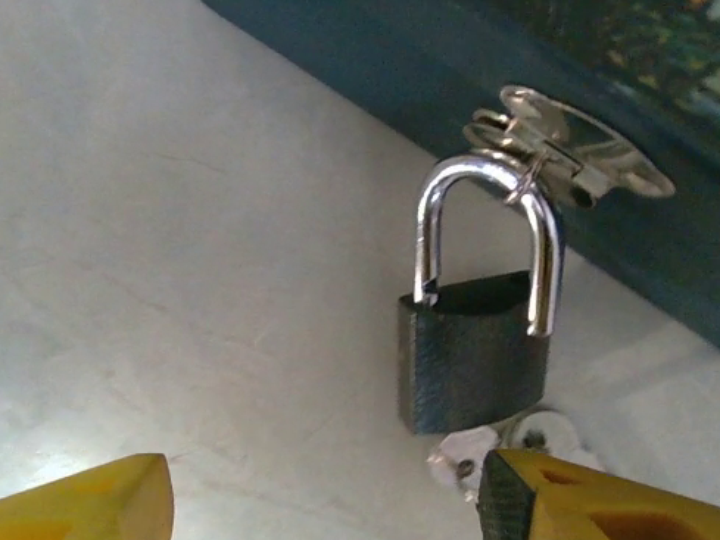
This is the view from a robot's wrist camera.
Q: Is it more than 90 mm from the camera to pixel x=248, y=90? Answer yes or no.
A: Yes
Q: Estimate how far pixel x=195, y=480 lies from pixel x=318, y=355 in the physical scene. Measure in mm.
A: 41 mm
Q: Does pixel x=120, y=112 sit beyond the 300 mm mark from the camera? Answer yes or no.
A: No
